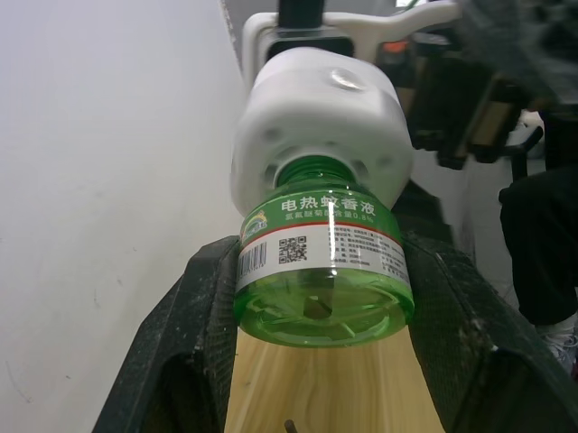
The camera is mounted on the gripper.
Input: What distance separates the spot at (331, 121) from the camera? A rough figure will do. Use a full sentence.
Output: The camera is separated from the spot at (331, 121) by 9 cm.
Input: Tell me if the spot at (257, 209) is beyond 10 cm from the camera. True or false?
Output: False.
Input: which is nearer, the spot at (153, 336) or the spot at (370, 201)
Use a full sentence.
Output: Looking at the spot at (153, 336) and the spot at (370, 201), the camera sits closer to the spot at (153, 336).
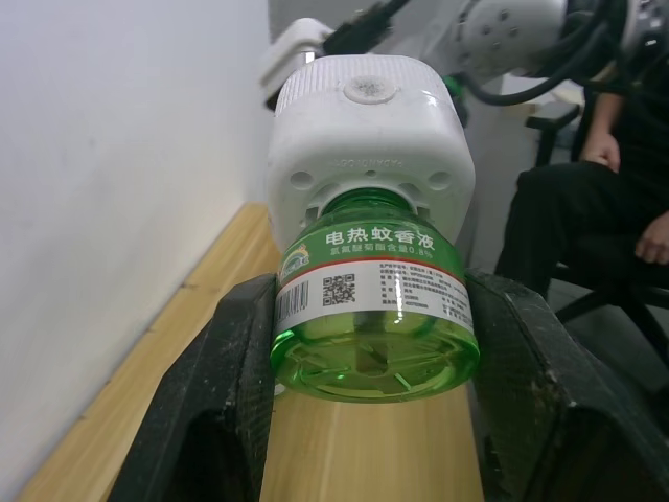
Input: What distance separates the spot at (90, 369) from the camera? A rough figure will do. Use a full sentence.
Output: The camera is separated from the spot at (90, 369) by 36 cm.
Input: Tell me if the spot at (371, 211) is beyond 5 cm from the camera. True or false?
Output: True.
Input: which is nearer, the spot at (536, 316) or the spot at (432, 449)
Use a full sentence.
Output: Looking at the spot at (536, 316) and the spot at (432, 449), the camera sits closer to the spot at (536, 316).
